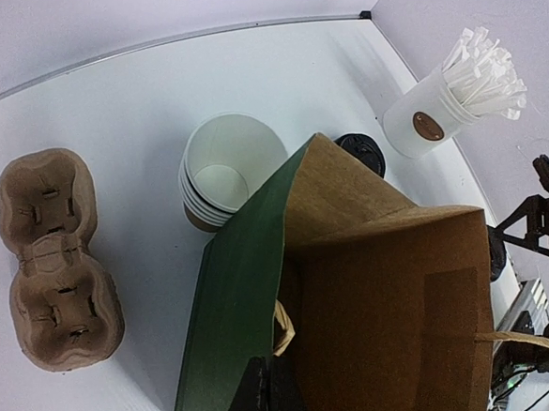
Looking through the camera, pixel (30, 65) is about 33.3 cm away.
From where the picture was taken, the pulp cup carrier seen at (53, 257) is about 24.0 cm away.
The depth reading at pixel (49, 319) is 24.6 cm.
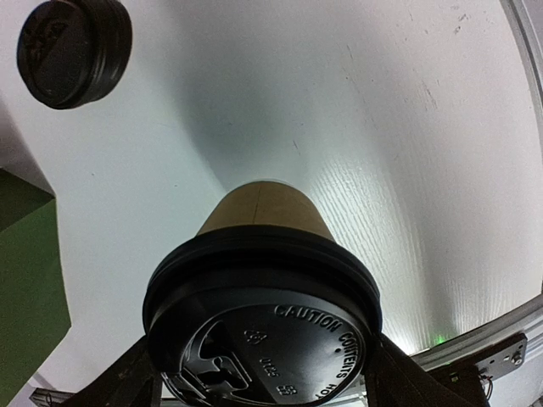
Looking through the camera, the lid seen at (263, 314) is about 7.7 cm away.
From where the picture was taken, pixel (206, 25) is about 17.2 cm away.
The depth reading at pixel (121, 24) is 16.5 cm.
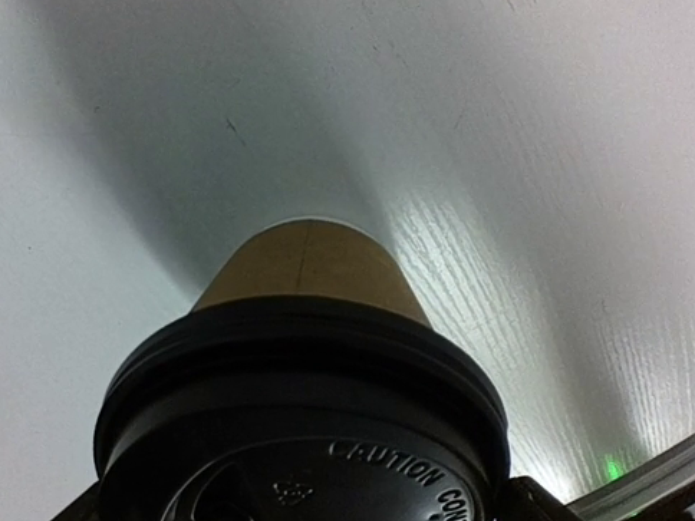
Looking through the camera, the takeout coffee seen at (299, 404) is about 6.9 cm away.
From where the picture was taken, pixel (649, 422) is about 20.9 cm away.
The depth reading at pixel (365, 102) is 14.7 cm.
